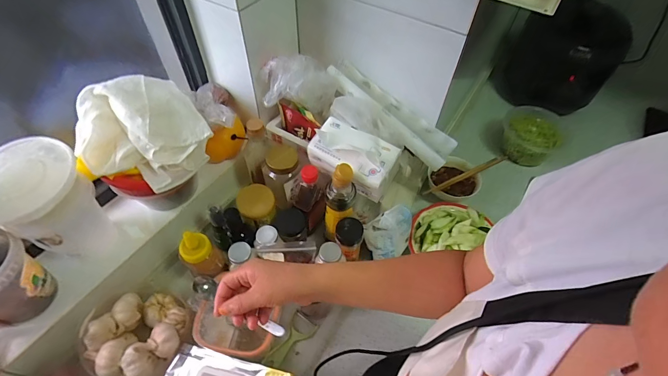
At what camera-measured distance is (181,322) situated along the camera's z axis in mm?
603

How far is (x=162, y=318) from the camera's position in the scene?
0.624 m

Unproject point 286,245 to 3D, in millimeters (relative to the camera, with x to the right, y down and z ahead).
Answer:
(-88, 106, 624)

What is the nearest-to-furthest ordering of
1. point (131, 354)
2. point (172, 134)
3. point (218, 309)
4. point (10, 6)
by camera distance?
point (218, 309) → point (131, 354) → point (172, 134) → point (10, 6)

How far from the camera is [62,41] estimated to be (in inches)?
38.62

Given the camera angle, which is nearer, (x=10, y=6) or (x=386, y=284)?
(x=386, y=284)

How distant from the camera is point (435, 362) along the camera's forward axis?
0.944 feet

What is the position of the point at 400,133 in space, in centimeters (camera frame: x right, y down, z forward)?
(13.5, -11.1, 68.6)

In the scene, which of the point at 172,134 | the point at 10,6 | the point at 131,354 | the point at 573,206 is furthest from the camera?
the point at 10,6

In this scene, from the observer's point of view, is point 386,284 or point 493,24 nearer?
point 386,284

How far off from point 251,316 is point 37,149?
0.423 meters

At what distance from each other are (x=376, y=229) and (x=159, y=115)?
45.6 cm

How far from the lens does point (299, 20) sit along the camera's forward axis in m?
0.709

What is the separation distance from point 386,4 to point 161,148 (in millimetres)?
463

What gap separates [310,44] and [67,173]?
0.506 metres

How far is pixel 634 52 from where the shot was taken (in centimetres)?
101.4

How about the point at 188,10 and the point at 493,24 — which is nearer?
the point at 188,10

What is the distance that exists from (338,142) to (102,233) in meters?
0.474

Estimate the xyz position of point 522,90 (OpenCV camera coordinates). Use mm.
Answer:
(612, -318, 1102)

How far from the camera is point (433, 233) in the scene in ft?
2.375

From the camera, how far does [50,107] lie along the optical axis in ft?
1.991

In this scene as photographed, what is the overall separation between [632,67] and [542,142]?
1.534ft

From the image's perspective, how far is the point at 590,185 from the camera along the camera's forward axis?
223 mm
